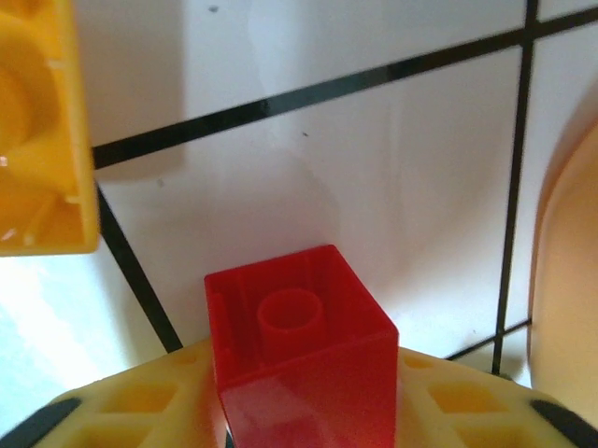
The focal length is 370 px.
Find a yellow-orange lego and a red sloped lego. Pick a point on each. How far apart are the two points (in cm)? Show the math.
Yellow-orange lego: pixel (49, 209), depth ≈ 5.3 cm
Red sloped lego: pixel (306, 344), depth ≈ 6.9 cm
Gap in the image plane ≈ 4.5 cm
Depth gap = 6.9 − 5.3 = 1.6 cm
Straight-line distance = √(gap in the image plane² + depth gap²) = √(4.5² + 1.6²) = 4.8 cm
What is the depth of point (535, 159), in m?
0.10
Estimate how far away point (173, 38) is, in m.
0.06
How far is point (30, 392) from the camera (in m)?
0.08
